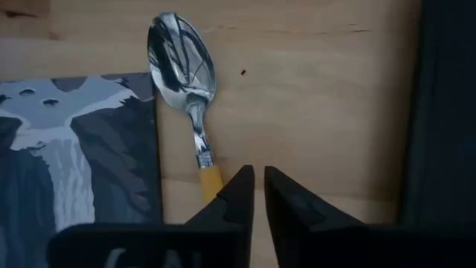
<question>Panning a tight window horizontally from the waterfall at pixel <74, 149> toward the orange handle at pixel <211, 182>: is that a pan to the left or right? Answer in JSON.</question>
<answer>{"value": "right"}</answer>
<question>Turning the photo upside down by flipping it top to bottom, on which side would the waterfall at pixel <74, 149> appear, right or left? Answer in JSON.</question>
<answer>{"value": "left"}</answer>
